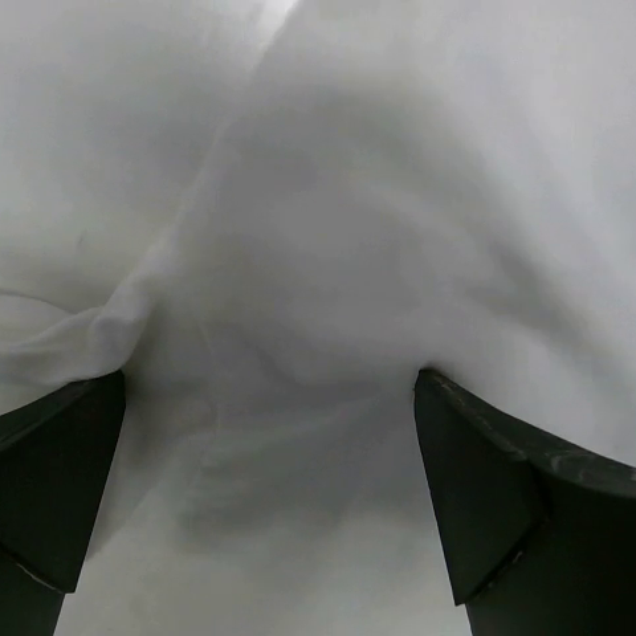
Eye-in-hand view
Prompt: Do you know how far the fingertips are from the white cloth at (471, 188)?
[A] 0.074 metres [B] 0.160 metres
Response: [A]

